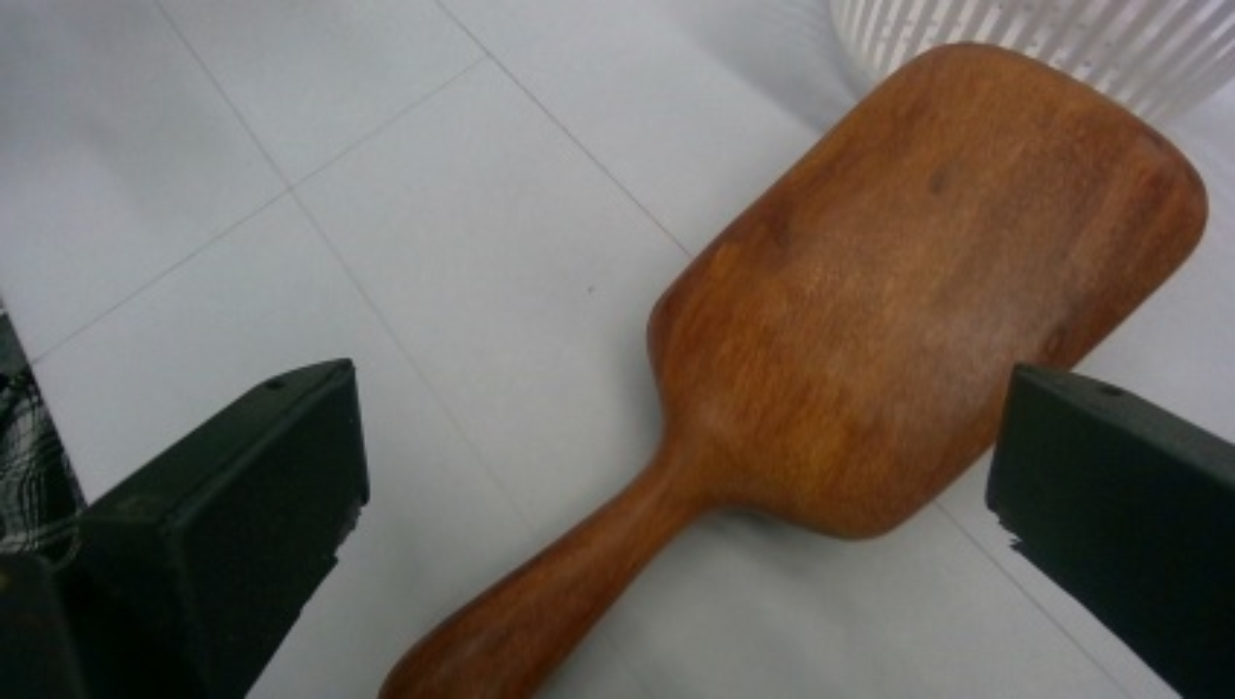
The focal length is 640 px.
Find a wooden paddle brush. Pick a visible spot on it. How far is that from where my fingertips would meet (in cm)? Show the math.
Where the fingertips would meet: at (666, 385), depth ~ 11.2 cm
Wooden paddle brush: at (889, 307), depth ~ 14.6 cm
Forward = object depth - fingertip depth = 14.6 - 11.2 = 3.4 cm
Right of the fingertips ~ 5.4 cm
Down from the fingertips ~ -1.6 cm
Distance = sqrt(forward**2 + right**2 + down**2) = sqrt(3.4**2 + 5.4**2 + (-1.6)**2) = 6.6 cm
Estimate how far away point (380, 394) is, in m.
0.203
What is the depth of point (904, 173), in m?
0.154
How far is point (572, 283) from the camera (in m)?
0.209
